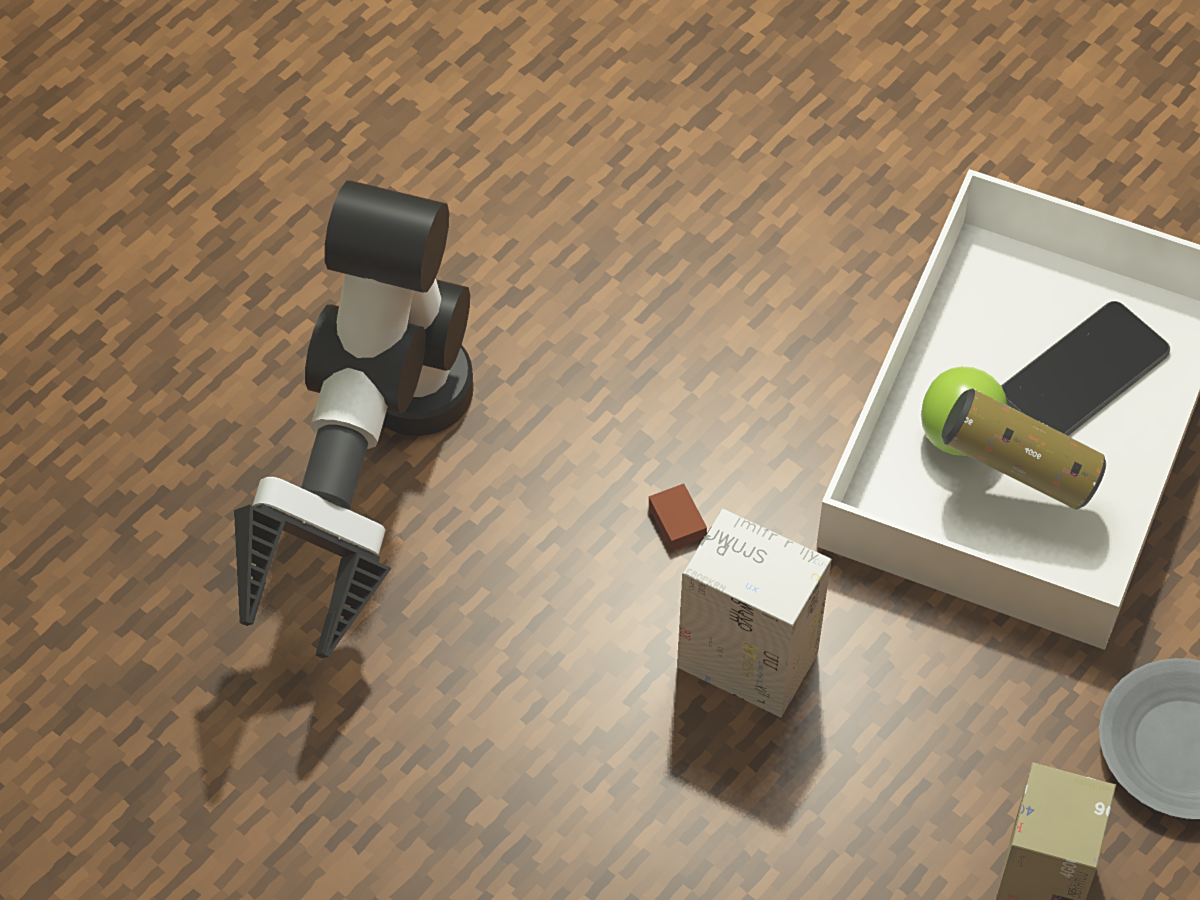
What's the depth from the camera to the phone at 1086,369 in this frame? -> It's about 8.6 feet away.
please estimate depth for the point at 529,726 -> Approximately 8.0 feet.
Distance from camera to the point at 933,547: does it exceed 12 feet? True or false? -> false
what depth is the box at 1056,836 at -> About 7.4 feet from the camera.
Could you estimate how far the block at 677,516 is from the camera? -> Somewhere near 8.3 feet.
